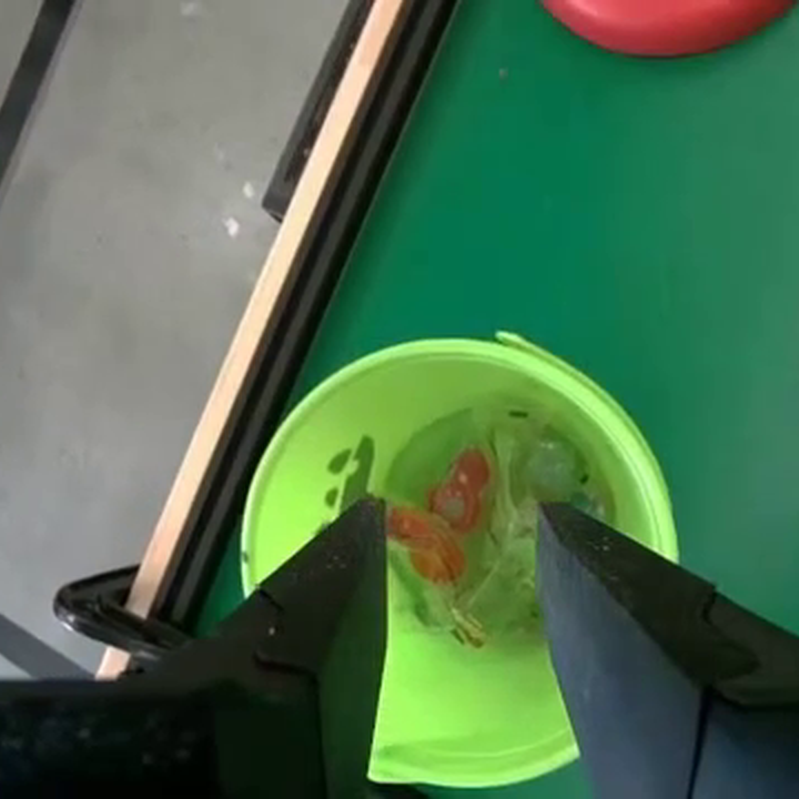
Distance from the fingertips to the lime-green cup located at column 473, row 724: 185mm.
